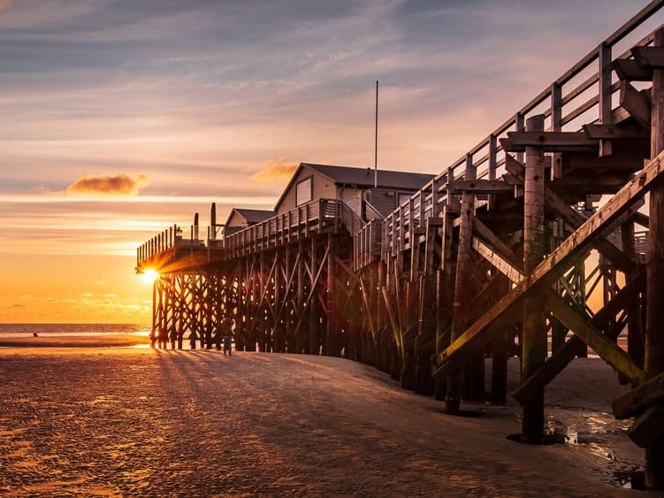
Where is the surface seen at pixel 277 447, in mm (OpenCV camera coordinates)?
(-617, 2226, 8416)

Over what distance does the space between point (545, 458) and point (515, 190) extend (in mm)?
4487

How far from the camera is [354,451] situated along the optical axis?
8.23m

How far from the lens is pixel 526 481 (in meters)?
7.21

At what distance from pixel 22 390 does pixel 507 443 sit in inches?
333

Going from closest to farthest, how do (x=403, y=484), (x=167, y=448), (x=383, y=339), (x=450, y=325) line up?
(x=403, y=484) → (x=167, y=448) → (x=450, y=325) → (x=383, y=339)

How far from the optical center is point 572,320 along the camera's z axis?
8507mm

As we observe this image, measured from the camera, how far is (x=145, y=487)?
6681 mm

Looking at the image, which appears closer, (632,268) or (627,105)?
(627,105)

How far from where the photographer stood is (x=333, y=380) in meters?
14.9

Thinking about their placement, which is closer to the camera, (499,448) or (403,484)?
(403,484)

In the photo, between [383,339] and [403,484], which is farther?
[383,339]

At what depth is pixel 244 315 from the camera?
37.8 metres

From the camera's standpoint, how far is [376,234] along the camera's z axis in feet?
72.3

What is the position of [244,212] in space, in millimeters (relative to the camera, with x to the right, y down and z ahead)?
(-6051, -2504, 51625)

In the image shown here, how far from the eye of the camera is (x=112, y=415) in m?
10.4

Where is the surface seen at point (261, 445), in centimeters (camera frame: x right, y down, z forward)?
(-81, 223, 851)

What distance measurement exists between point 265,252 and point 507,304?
2455cm

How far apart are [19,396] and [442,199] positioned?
980cm

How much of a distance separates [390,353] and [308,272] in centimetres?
1053

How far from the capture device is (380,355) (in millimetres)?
20177

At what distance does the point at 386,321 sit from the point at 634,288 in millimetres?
11060

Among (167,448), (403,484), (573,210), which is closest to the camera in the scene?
(403,484)
